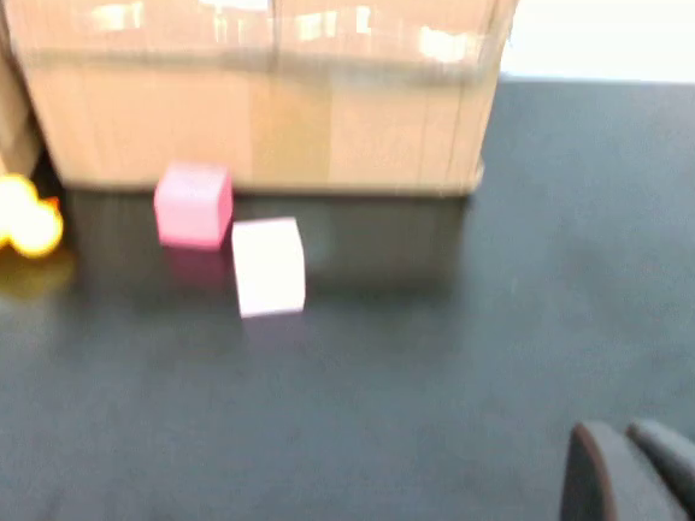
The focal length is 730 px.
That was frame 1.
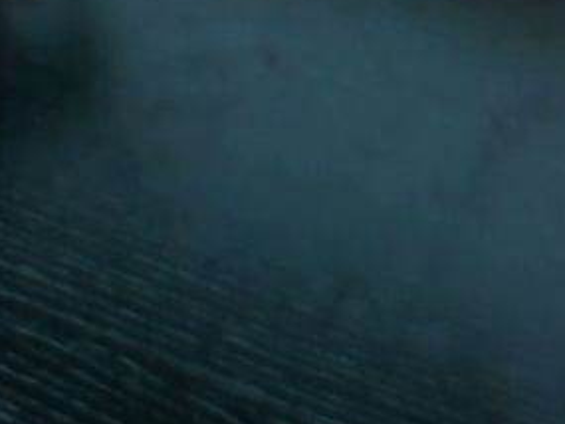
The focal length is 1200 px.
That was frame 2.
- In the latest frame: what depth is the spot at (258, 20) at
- 48.8 centimetres
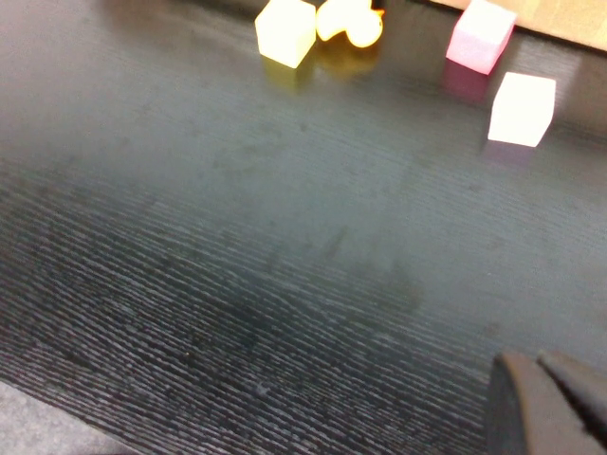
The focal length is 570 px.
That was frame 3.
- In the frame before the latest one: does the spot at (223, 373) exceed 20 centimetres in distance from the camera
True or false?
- true
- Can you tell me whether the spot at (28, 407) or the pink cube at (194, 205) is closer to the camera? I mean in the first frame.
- the spot at (28, 407)
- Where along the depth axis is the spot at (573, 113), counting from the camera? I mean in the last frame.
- 46.9 centimetres
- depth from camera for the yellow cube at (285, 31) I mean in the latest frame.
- 47.0 centimetres
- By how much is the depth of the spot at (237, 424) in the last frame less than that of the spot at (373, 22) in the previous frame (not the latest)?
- 12.2 centimetres
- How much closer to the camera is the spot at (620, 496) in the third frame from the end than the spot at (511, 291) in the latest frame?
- 31.1 centimetres
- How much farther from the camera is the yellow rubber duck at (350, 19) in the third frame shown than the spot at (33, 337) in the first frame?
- 9.3 centimetres
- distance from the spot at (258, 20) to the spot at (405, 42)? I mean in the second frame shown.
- 6.0 centimetres
